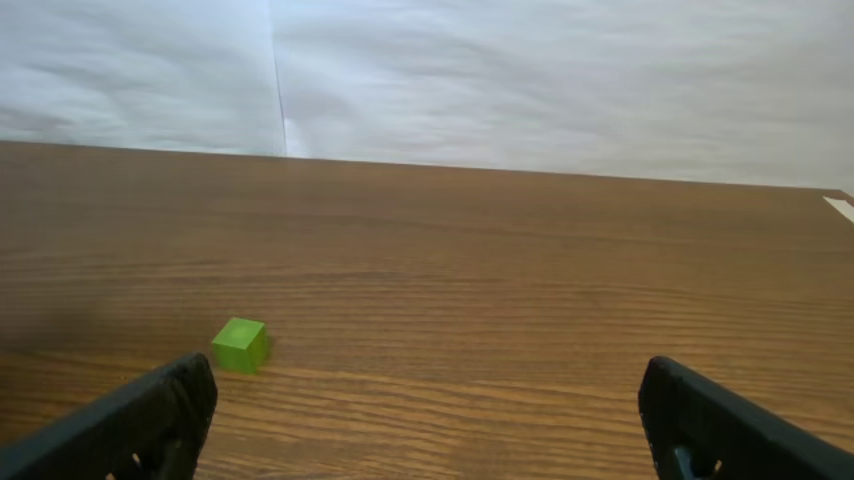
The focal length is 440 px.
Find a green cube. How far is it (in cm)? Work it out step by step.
Location: (242, 347)
Endpoints: (214, 339), (268, 351)
Apparent span = sqrt((268 - 214)^2 + (351 - 339)^2) = 55 px
Actual span ≈ 3.7 cm
Distance = focal length * actual span / apparent span = 440 * 3.7 / 55 = 29.6 cm
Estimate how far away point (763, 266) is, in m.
0.451
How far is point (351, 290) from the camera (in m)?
0.392
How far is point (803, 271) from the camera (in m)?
0.447
